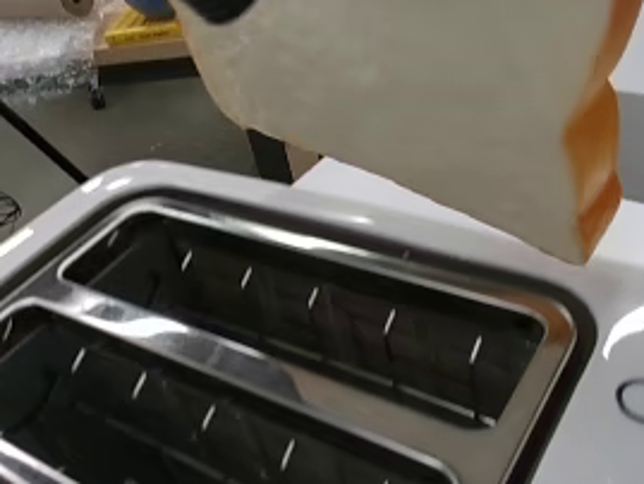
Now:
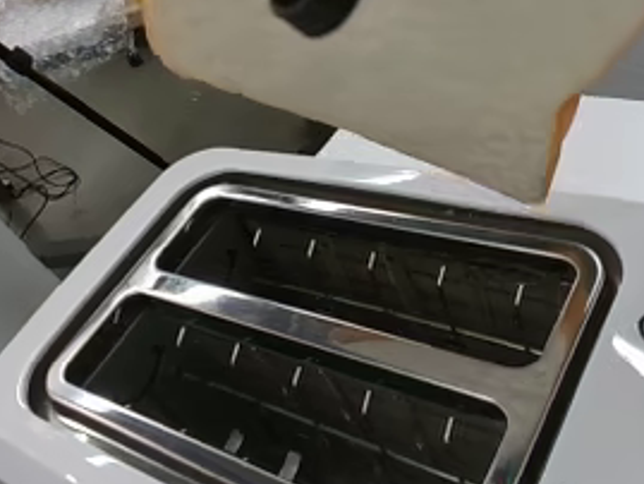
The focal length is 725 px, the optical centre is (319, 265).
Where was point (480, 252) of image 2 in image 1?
[435, 298]
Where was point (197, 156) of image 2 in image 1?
[133, 167]
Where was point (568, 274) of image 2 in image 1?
[534, 332]
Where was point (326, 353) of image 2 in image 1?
[247, 393]
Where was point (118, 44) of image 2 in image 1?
[80, 78]
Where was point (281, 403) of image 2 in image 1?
[187, 450]
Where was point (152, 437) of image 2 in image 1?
[20, 472]
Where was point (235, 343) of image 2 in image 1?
[142, 373]
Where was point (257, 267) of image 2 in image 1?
[183, 296]
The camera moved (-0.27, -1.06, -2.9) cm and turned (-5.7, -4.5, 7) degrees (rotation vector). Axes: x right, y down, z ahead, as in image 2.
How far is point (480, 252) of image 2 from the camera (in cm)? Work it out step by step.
In image 1: (435, 298)
Lens distortion: small
Without the rotation = (435, 298) rotated by (5.7, 4.5, -7) degrees = (493, 208)
Disparity in y = 208 - 252 = -44 px
Pixels from centre = 208 - 265 = -57 px
Depth = (focal length * move down - pixels from centre * move ahead) / disparity = (725 * (-1.06) - (-57) * (-2.9)) / (-44) = (-768.5 - 165.3) / (-44) = -933.8 / (-44) = 21.2 cm
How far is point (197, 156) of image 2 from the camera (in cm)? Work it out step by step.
In image 1: (133, 167)
Lens distortion: small
Without the rotation = (133, 167) rotated by (5.7, 4.5, -7) degrees = (175, 115)
Disparity in y = 115 - 156 = -41 px
Pixels from centre = 115 - 265 = -150 px
Depth = (focal length * move down - pixels from centre * move ahead) / disparity = (725 * (-1.06) - (-150) * (-2.9)) / (-41) = (-768.5 - 435) / (-41) = -1203.5 / (-41) = 29.4 cm
